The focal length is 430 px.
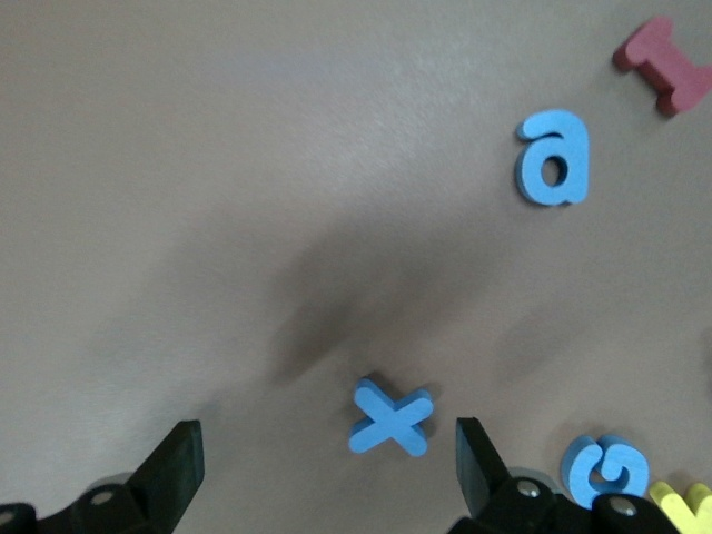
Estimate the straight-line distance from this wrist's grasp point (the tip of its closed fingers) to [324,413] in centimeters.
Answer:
1.3

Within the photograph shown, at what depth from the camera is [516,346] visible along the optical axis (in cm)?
17.0

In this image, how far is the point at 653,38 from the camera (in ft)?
0.477

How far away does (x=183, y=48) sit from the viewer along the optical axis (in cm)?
15.5

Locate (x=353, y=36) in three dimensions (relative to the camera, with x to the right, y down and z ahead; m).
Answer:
(-0.002, -0.083, 0.153)

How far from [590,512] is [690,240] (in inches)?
4.59

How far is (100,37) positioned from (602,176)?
19.1cm

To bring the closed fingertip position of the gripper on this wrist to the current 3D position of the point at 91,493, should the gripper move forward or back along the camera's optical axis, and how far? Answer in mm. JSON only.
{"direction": "back", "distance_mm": 61}

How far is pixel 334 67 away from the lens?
6.10 inches

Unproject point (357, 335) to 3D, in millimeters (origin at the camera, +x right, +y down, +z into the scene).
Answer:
(0, 26, 170)

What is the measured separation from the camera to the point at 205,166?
0.161 meters

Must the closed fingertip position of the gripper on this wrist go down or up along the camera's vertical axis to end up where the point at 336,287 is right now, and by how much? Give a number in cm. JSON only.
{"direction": "up", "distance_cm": 5.2}

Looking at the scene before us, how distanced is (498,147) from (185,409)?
162mm

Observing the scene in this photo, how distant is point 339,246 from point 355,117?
48mm

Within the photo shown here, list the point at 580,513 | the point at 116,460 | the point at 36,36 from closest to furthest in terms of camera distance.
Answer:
the point at 580,513
the point at 36,36
the point at 116,460

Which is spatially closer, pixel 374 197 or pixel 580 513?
pixel 580 513

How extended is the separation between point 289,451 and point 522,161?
146 millimetres

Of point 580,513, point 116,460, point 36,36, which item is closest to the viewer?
point 580,513

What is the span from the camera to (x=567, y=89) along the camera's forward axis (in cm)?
15.5

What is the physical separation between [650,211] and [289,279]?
0.457 feet

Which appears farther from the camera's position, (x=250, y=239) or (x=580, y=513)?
(x=250, y=239)

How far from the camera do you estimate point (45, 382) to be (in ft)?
0.578

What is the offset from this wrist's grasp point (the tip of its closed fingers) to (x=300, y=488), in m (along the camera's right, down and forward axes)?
(-0.014, 0.034, 0.018)

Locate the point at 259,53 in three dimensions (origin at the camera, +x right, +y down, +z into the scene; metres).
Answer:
(-0.036, -0.078, 0.155)

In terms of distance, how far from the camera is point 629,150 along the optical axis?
0.157 metres

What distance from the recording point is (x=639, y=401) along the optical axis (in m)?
0.173
